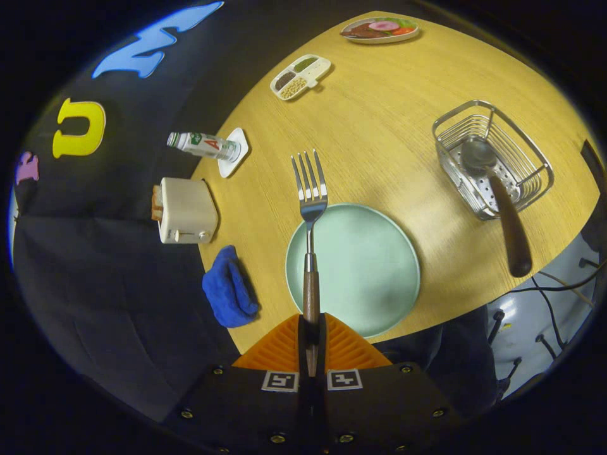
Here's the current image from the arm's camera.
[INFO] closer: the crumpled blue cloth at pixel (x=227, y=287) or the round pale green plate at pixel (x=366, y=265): The round pale green plate
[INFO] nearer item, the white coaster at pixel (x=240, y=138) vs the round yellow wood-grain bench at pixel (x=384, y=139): The round yellow wood-grain bench
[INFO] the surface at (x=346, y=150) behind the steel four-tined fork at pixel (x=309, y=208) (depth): 144 mm
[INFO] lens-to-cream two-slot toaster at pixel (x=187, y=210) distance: 465 mm
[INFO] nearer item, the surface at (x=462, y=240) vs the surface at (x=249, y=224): The surface at (x=462, y=240)
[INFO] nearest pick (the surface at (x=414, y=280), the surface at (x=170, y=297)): The surface at (x=414, y=280)
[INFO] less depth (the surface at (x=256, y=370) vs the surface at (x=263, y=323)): The surface at (x=256, y=370)
